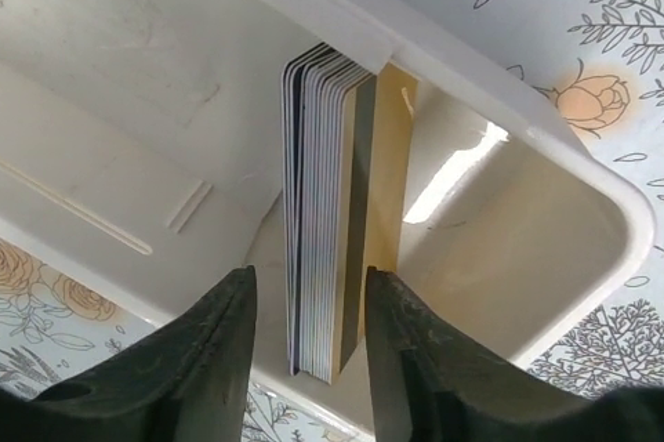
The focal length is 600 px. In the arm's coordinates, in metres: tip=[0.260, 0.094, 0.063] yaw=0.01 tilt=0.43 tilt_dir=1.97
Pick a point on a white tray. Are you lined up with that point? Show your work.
White tray: pixel (72, 113)
Where the gripper would land: (313, 283)
Error right in the picture: about -0.085 m
Error up in the picture: about 0.026 m
Picture right, in the arm's axes = (cos(yaw), sin(yaw)) = (cos(0.01), sin(0.01)) = (1.000, 0.010)
Picture up, in the arm's axes = (-sin(yaw), cos(yaw)) = (-0.010, 1.000)
Move = error right * picture right + error up * picture up = -0.085 * (1.000, 0.010) + 0.026 * (-0.010, 1.000) = (-0.085, 0.025) m
Goal = tip + move = (0.260, 0.094) + (-0.085, 0.025) = (0.175, 0.119) m
Distance to move = sqrt((-0.085)^2 + 0.025^2) = 0.089 m
Lined up (within 0.02 m)? 0.089 >= 0.02, so no
